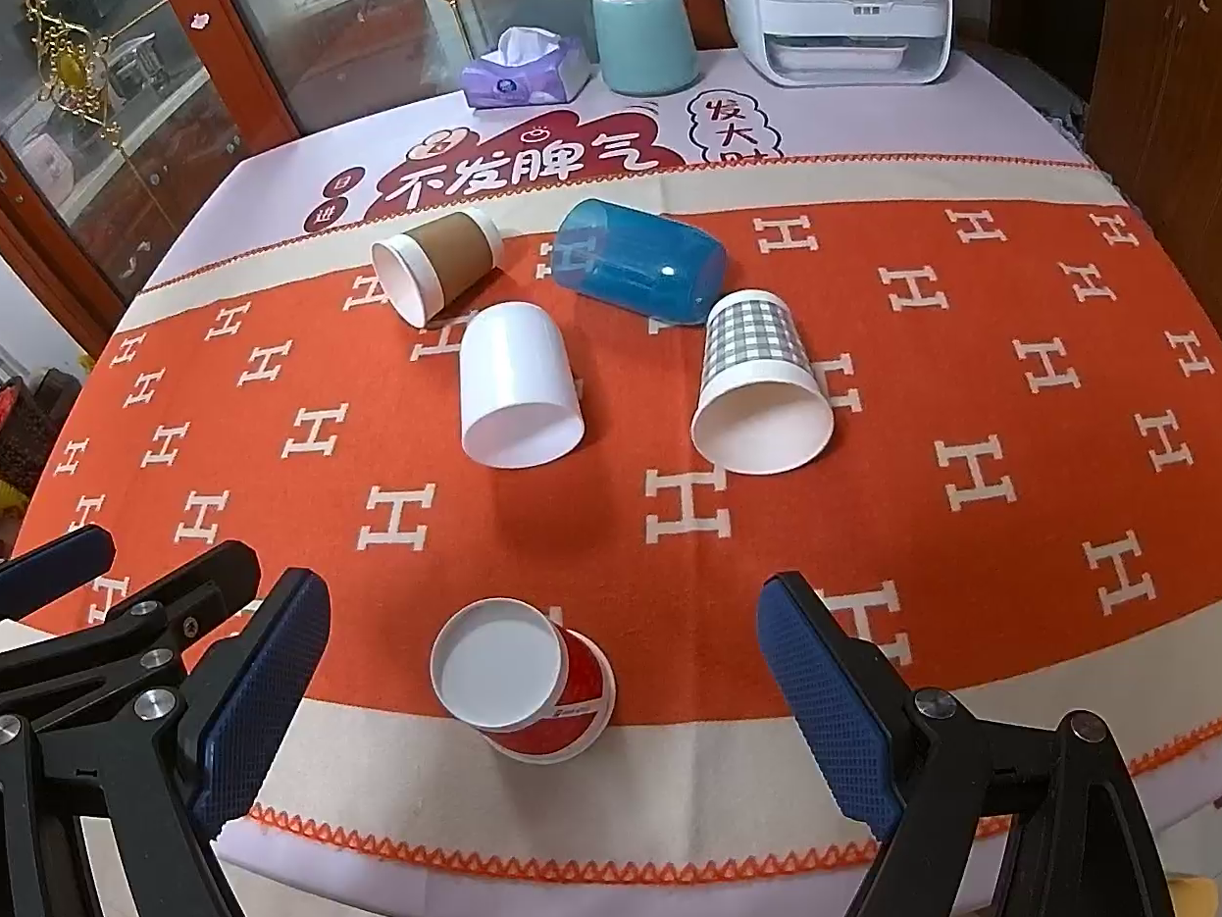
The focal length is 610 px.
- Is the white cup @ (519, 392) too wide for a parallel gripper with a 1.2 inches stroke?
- yes
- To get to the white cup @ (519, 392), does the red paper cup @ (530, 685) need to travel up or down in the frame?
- up
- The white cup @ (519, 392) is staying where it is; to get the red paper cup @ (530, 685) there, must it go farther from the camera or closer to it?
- farther
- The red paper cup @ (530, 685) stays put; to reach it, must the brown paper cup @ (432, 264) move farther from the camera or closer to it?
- closer
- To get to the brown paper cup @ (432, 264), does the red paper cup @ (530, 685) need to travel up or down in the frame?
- up
